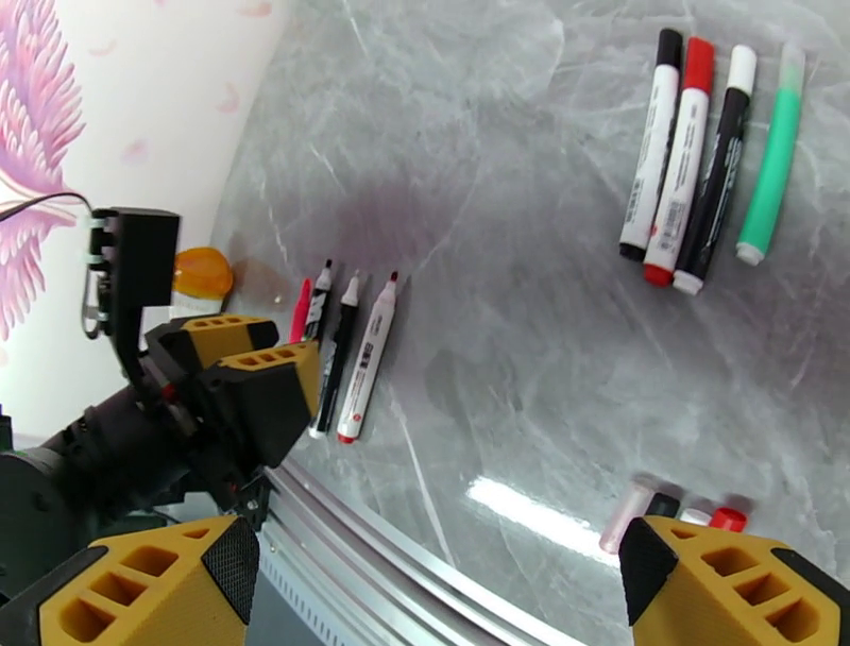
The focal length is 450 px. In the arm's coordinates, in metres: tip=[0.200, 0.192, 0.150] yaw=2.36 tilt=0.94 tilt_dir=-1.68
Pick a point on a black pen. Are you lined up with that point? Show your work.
Black pen: pixel (332, 377)
Spot straight below the gripper: (636, 470)
Offset right in the image ≈ -0.234 m
Offset up in the image ≈ 0.064 m
Image right, in the arm's axes = (cos(yaw), sin(yaw)) = (cos(2.36), sin(2.36)) = (-0.710, 0.704)
Image up, in the arm's axes = (-sin(yaw), cos(yaw)) = (-0.704, -0.710)
Move = offset right × image right + offset up × image up = -0.234 × (-0.710, 0.704) + 0.064 × (-0.704, -0.710) = (0.121, -0.210) m
Target = tip + move = (0.200, 0.192) + (0.121, -0.210) = (0.321, -0.018) m
Distance to move = √(0.121² + (-0.210)²) = 0.242 m
Lined up (within 0.02 m)? 0.242 ≥ 0.02, so no
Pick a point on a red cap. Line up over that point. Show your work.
Red cap: pixel (700, 50)
Spot straight below the gripper: (636, 470)
Offset right in the image ≈ 0.081 m
Offset up in the image ≈ 0.210 m
Image right, in the arm's axes = (cos(yaw), sin(yaw)) = (cos(2.36), sin(2.36)) = (-0.710, 0.704)
Image up, in the arm's axes = (-sin(yaw), cos(yaw)) = (-0.704, -0.710)
Move = offset right × image right + offset up × image up = 0.081 × (-0.710, 0.704) + 0.210 × (-0.704, -0.710) = (-0.205, -0.092) m
Target = tip + move = (0.200, 0.192) + (-0.205, -0.092) = (-0.005, 0.100) m
Distance to move = √((-0.205)² + (-0.092)²) = 0.225 m
Already lined up (within 0.02 m)? 0.225 ≥ 0.02, so no
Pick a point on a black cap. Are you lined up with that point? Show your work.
Black cap: pixel (670, 41)
Spot straight below the gripper: (636, 470)
Offset right in the image ≈ 0.066 m
Offset up in the image ≈ 0.223 m
Image right, in the arm's axes = (cos(yaw), sin(yaw)) = (cos(2.36), sin(2.36)) = (-0.710, 0.704)
Image up, in the arm's axes = (-sin(yaw), cos(yaw)) = (-0.704, -0.710)
Move = offset right × image right + offset up × image up = 0.066 × (-0.710, 0.704) + 0.223 × (-0.704, -0.710) = (-0.204, -0.112) m
Target = tip + move = (0.200, 0.192) + (-0.204, -0.112) = (-0.004, 0.080) m
Distance to move = √((-0.204)² + (-0.112)²) = 0.233 m
Lined up (within 0.02 m)? 0.233 ≥ 0.02, so no
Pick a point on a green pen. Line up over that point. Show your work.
Green pen: pixel (753, 240)
Spot straight below the gripper: (636, 470)
Offset right in the image ≈ 0.072 m
Offset up in the image ≈ 0.097 m
Image right, in the arm's axes = (cos(yaw), sin(yaw)) = (cos(2.36), sin(2.36)) = (-0.710, 0.704)
Image up, in the arm's axes = (-sin(yaw), cos(yaw)) = (-0.704, -0.710)
Move = offset right × image right + offset up × image up = 0.072 × (-0.710, 0.704) + 0.097 × (-0.704, -0.710) = (-0.119, -0.018) m
Target = tip + move = (0.200, 0.192) + (-0.119, -0.018) = (0.081, 0.174) m
Distance to move = √((-0.119)² + (-0.018)²) = 0.120 m
Already lined up (within 0.02 m)? 0.120 ≥ 0.02, so no
